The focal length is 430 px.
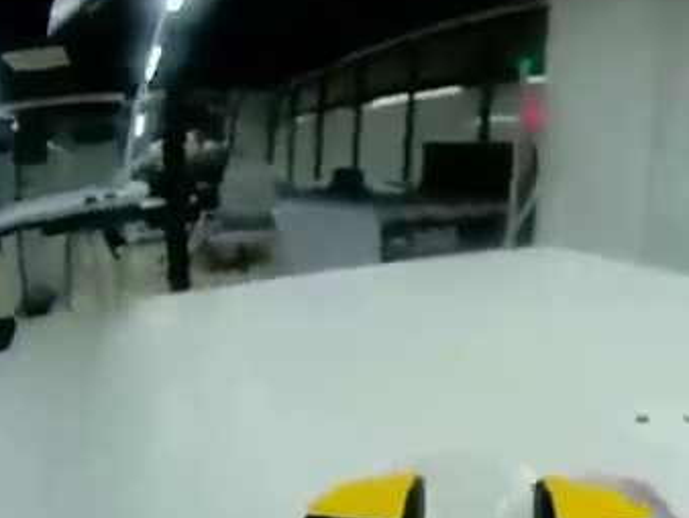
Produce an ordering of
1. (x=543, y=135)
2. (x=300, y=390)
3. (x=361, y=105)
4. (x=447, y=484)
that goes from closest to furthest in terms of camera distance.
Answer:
(x=447, y=484), (x=300, y=390), (x=543, y=135), (x=361, y=105)

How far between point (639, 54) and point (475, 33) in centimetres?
186.7

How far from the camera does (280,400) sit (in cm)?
27.5

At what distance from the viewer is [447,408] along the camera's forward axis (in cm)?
25.7

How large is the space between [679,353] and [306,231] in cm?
225.4

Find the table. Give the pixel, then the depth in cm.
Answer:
[194, 427], 24.1 cm

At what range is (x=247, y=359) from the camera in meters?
0.337

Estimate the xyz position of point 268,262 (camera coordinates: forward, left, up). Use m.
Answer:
(2.945, 0.531, -0.018)

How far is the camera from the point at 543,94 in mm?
2287

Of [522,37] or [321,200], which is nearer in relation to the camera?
[321,200]

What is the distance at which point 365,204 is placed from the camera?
2.127 metres

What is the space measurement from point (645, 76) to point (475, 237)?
1352 mm

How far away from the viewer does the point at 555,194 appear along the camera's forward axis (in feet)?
7.513

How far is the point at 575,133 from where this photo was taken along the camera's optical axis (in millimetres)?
2139

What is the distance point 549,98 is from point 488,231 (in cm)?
90.9

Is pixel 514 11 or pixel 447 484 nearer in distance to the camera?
pixel 447 484

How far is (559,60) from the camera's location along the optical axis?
216.5 centimetres

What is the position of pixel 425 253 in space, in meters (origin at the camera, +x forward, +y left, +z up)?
(2.191, -0.414, 0.026)
